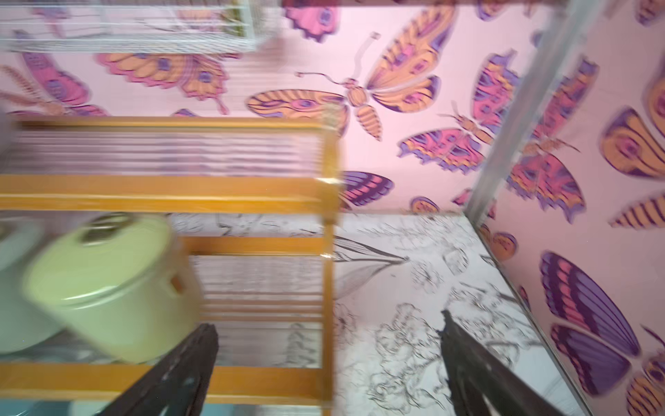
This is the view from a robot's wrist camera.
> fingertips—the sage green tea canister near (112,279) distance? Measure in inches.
approximately 5.6 inches
